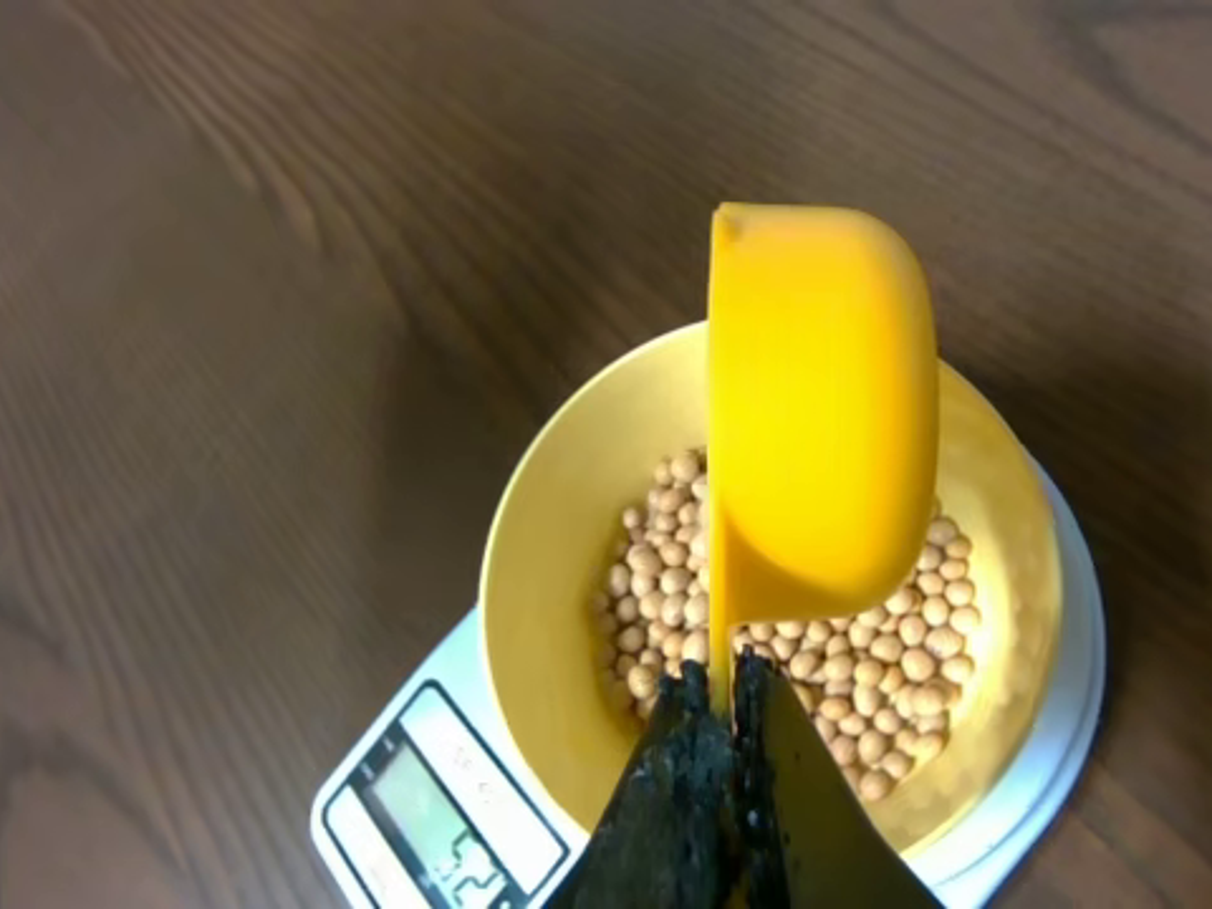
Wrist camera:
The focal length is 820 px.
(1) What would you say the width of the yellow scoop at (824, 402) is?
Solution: 3.0 cm.
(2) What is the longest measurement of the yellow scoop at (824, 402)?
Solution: 5.7 cm.
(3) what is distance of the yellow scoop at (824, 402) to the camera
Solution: 10.1 cm.
